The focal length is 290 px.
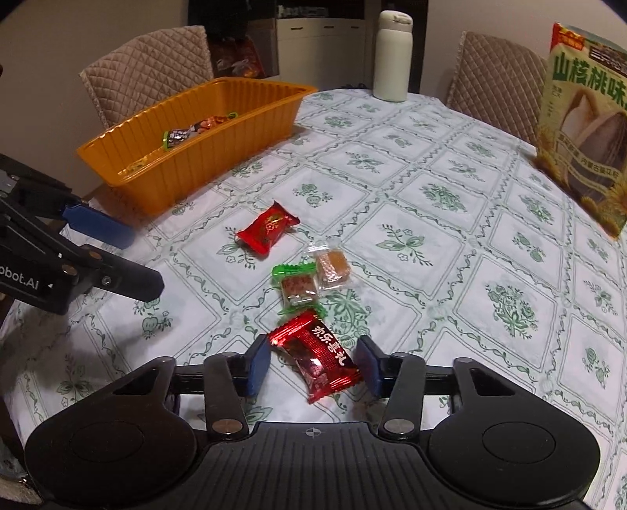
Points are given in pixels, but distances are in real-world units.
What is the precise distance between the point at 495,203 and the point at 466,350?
18.8 centimetres

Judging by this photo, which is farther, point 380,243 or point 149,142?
point 149,142

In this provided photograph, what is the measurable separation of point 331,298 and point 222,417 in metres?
0.141

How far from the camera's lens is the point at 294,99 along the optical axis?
0.967ft

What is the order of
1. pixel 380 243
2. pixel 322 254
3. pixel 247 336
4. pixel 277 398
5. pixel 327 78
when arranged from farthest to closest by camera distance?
pixel 327 78 > pixel 380 243 > pixel 322 254 > pixel 247 336 > pixel 277 398

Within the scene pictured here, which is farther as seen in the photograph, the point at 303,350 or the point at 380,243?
the point at 380,243

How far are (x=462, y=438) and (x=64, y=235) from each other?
1.300 ft

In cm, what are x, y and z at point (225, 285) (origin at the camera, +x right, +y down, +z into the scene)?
(-6.3, 1.0, 20.4)

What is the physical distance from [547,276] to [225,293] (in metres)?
0.272

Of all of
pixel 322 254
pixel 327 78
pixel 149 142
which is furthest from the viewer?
pixel 327 78

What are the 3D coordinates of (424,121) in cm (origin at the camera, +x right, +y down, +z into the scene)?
(17.8, -24.1, 40.4)

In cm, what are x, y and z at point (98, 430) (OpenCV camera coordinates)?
(-4.8, 3.5, 4.5)

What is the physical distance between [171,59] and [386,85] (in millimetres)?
693

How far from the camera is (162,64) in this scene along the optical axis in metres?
0.652

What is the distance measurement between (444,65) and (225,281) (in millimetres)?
1388

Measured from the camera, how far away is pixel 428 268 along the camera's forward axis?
0.211 metres

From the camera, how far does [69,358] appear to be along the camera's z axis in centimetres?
15.9

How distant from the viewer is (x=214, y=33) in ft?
4.815

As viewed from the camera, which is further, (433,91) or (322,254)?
(433,91)

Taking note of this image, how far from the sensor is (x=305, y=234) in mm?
236

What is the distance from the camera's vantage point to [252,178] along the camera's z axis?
296 millimetres

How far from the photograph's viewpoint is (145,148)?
0.350 m

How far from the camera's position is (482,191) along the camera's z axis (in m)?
0.282
